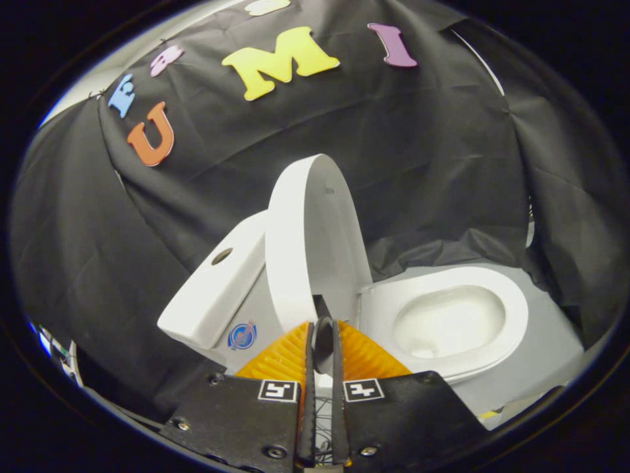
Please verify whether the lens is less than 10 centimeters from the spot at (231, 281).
No.
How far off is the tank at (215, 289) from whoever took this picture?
25.4 centimeters.
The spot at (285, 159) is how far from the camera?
82.2 centimeters.
